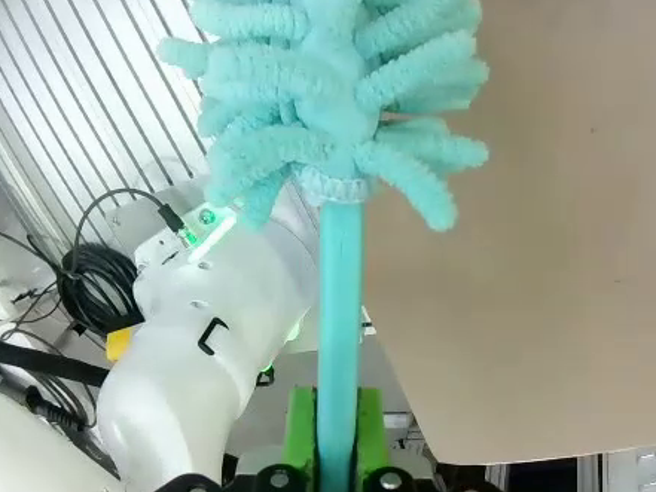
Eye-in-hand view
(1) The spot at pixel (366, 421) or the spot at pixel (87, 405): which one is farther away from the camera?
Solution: The spot at pixel (87, 405)
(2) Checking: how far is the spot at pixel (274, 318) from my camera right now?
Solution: 19.1 in
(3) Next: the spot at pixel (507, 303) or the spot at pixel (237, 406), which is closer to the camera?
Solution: The spot at pixel (507, 303)
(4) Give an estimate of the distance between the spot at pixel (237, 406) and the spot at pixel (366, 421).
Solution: 12.6 in
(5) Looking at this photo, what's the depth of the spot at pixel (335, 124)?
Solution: 3.9 in
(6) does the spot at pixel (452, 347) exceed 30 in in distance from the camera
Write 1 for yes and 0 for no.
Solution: 0
